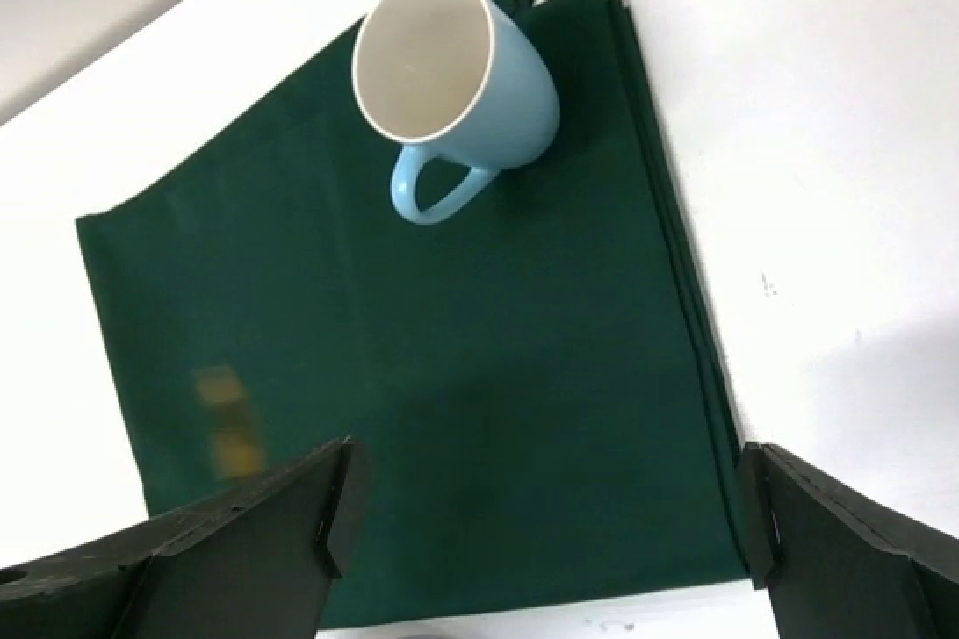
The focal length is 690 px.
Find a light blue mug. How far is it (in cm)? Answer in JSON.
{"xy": [452, 83], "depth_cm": 36.7}
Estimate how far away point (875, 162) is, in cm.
35.0
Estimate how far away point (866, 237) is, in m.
0.35
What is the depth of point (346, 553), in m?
0.15
